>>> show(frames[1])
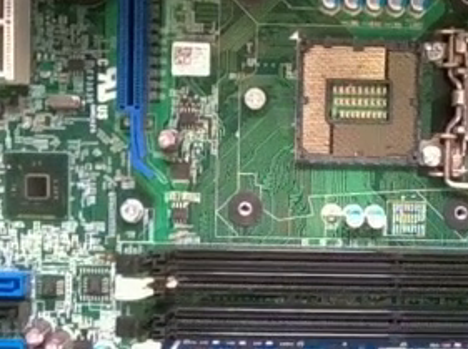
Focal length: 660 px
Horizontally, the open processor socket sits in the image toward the right.
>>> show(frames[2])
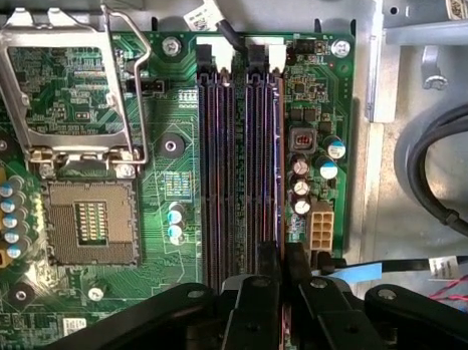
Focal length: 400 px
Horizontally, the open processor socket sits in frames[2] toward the left.
